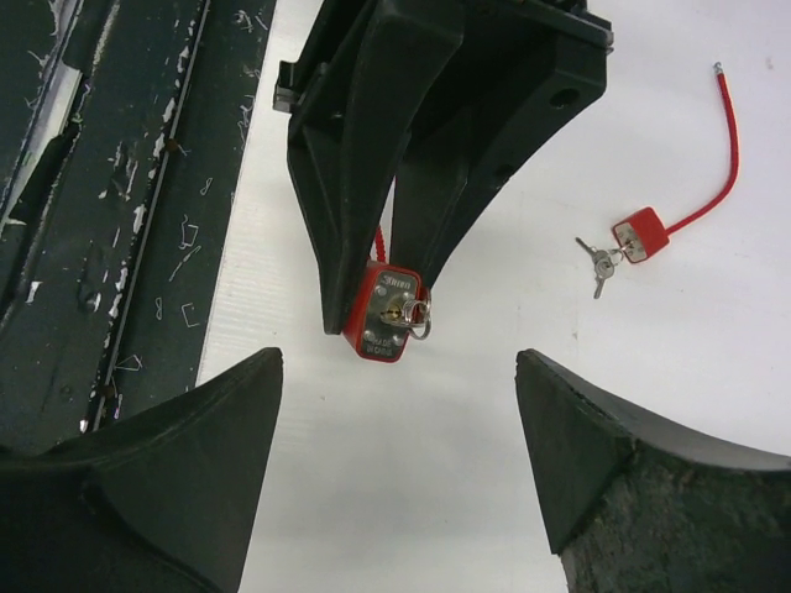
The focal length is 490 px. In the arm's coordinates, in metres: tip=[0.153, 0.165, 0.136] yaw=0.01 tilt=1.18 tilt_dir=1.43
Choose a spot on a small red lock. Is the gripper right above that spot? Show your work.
Small red lock: at (388, 287)
Going straight down, the gripper lands at: (320, 398)
Error right in the image ~ 0.000 m
Error up in the image ~ 0.027 m
Image right, in the arm's axes = (cos(yaw), sin(yaw)) = (cos(0.01), sin(0.01)) = (1.000, 0.010)
Image up, in the arm's axes = (-sin(yaw), cos(yaw)) = (-0.010, 1.000)
Move = error right * image right + error up * image up = 0.000 * (1.000, 0.010) + 0.027 * (-0.010, 1.000) = (0.000, 0.027) m
Target = tip + move = (0.153, 0.165) + (0.000, 0.027) = (0.153, 0.192) m
Distance to move = sqrt(0.000**2 + 0.027**2) = 0.027 m
Lined up (within 0.02 m)? 0.027 >= 0.02, so no
